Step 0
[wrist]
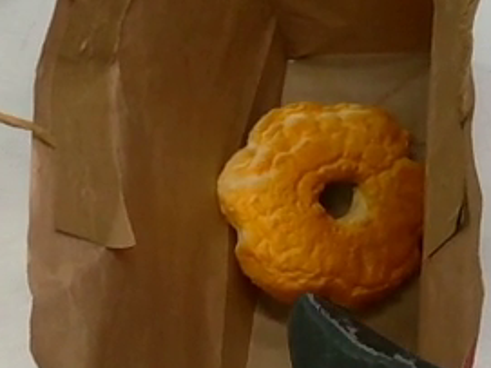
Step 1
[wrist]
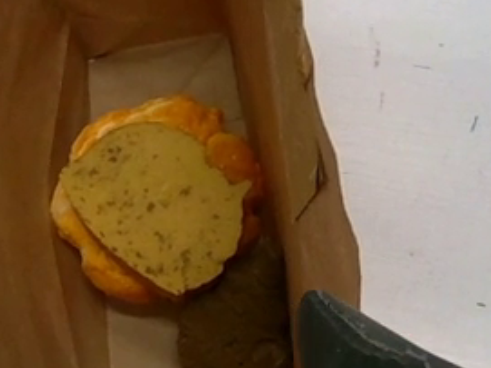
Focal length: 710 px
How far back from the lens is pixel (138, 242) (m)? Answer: Roughly 0.421 metres.
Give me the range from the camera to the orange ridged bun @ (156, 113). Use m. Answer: Roughly 0.479 metres.
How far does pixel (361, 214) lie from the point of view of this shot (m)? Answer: Roughly 0.496 metres.
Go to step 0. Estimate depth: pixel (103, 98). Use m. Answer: Roughly 0.328 metres.
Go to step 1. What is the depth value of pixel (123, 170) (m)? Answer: Roughly 0.439 metres.
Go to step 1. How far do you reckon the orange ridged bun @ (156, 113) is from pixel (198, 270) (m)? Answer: Roughly 0.121 metres.
